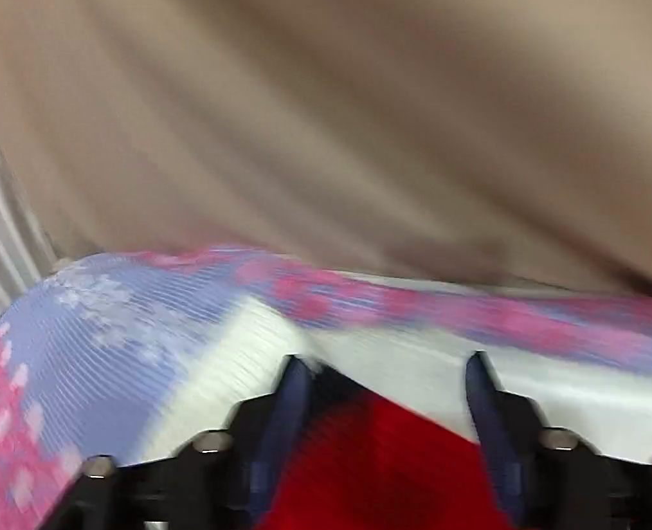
which of pixel [280, 253] and the sweater located at [384, 529] does the camera see from farther away Answer: Pixel [280, 253].
Work out how far pixel [321, 322] is from the camera's viewpoint. Give it in inches. No need to be exact. Don't use digits. Answer: Ten inches.
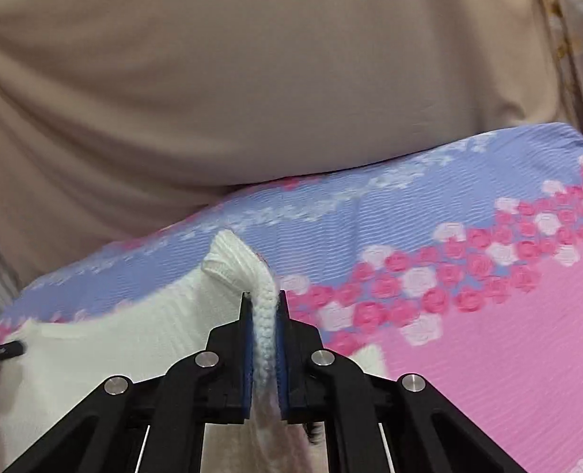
which of pixel [121, 105] and pixel [394, 276] does the camera see from farther away Answer: Pixel [121, 105].
Work out how far pixel [164, 42] is from the camera's viewpoint. Give it in inches. No need to be exact. Don't use digits. Answer: Thirteen inches.
